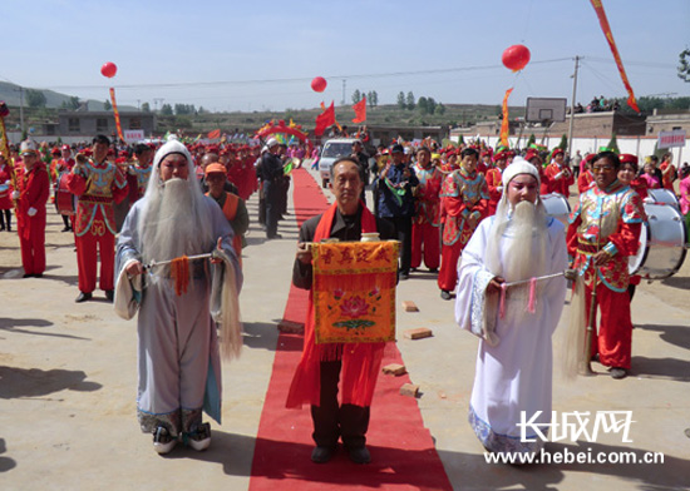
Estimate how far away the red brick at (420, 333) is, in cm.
677.7
